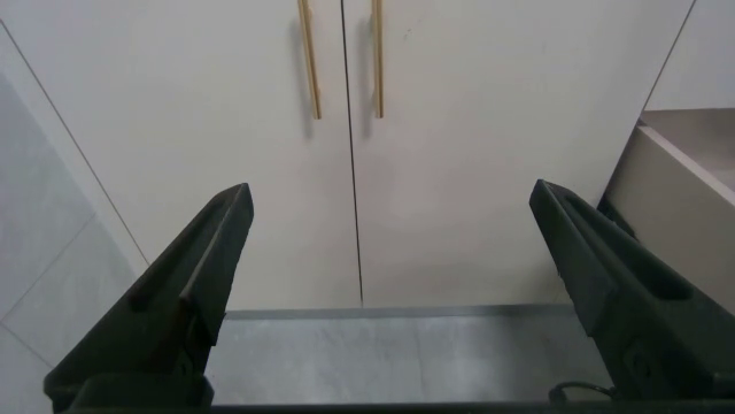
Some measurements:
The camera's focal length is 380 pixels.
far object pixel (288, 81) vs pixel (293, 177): Pixel (293, 177).
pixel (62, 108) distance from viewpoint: 50.8 cm.
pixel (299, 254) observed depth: 71.2 cm.
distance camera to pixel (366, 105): 51.7 cm.
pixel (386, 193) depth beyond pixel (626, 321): 53.9 cm.
